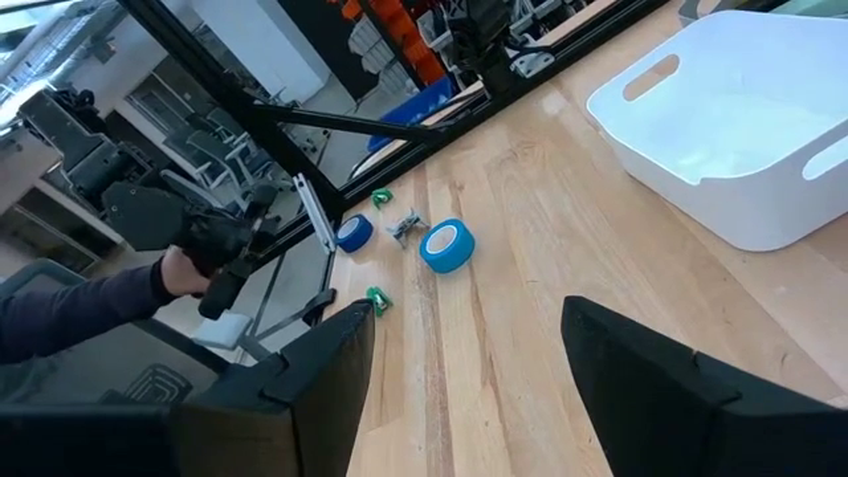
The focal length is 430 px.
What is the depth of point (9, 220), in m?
4.086
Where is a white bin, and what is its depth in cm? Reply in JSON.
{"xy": [729, 139], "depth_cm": 37.1}
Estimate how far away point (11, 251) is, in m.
4.086
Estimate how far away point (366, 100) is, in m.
3.839
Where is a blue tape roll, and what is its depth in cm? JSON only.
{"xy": [445, 249], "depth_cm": 47.4}
